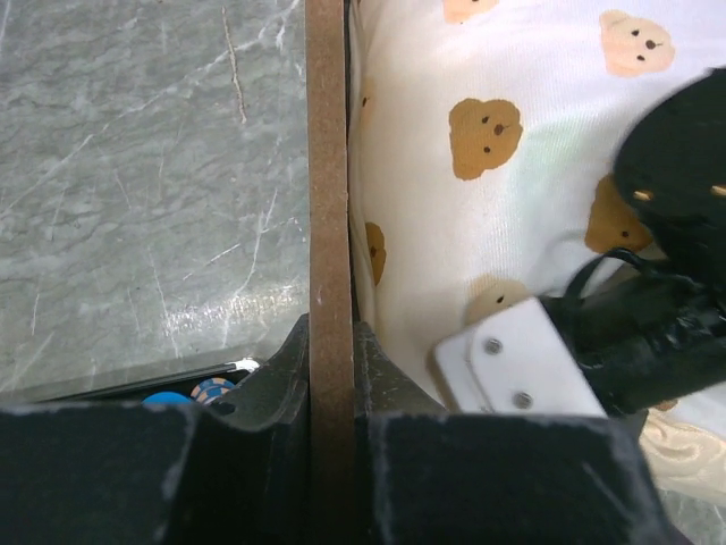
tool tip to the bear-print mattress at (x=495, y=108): 0.123 meters
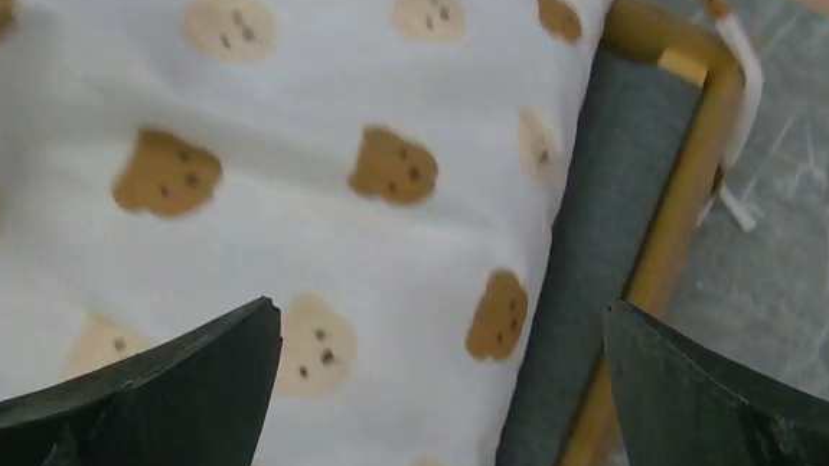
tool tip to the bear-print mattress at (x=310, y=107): 0.115 meters
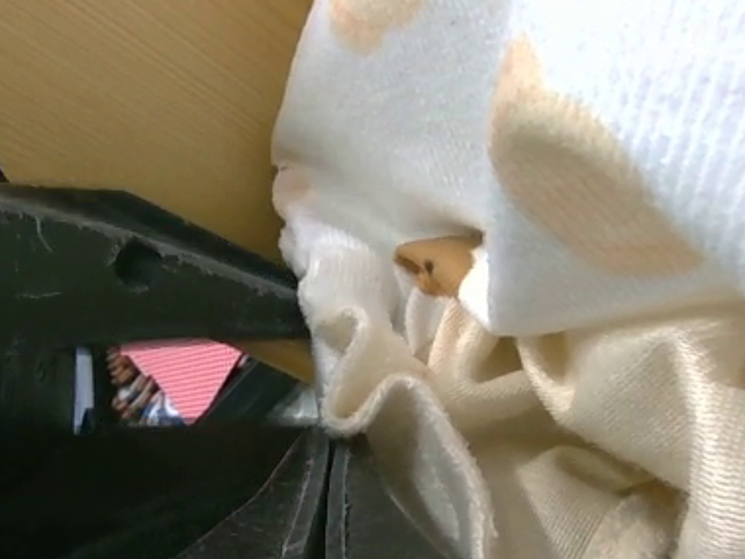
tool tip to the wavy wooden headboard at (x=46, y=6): 0.105 meters
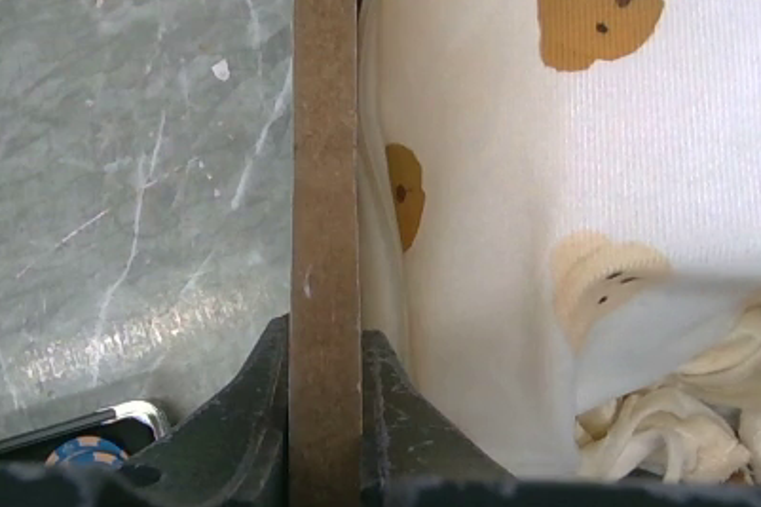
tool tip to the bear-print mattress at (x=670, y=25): 0.122 meters
